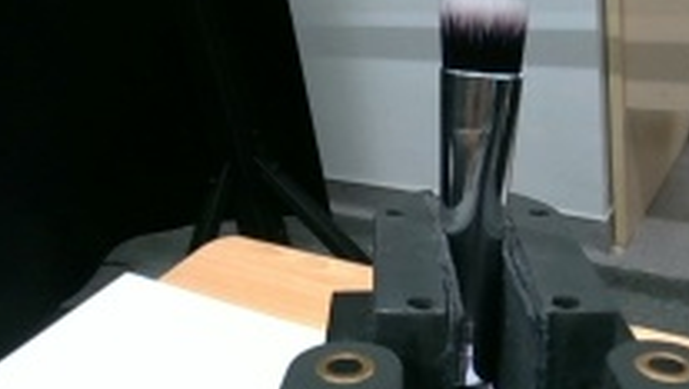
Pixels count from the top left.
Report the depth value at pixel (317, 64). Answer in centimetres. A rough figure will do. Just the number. 169
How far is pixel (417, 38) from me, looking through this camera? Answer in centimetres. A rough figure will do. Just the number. 152
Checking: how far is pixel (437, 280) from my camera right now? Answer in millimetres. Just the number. 83
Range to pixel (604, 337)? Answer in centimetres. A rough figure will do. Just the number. 8
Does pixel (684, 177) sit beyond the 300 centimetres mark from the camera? No.
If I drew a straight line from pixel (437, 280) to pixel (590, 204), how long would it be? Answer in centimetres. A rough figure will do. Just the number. 149
